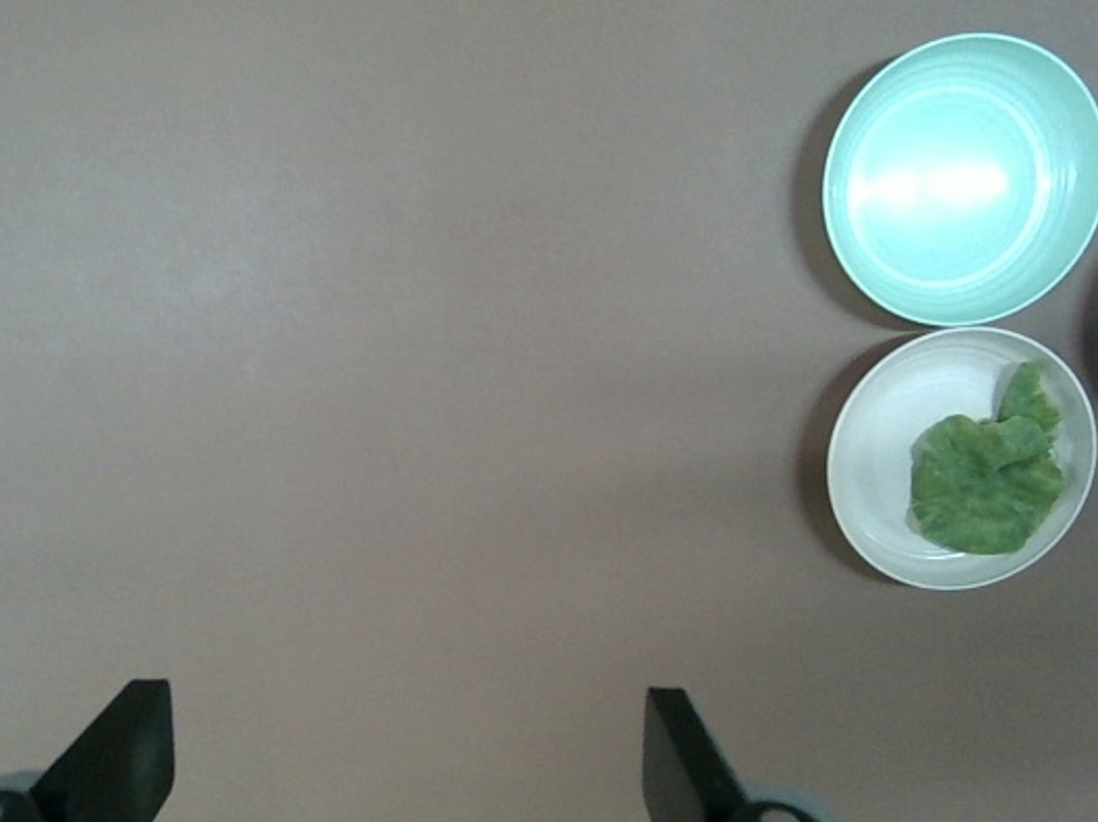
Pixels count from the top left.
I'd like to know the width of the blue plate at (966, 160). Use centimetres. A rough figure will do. 20 cm
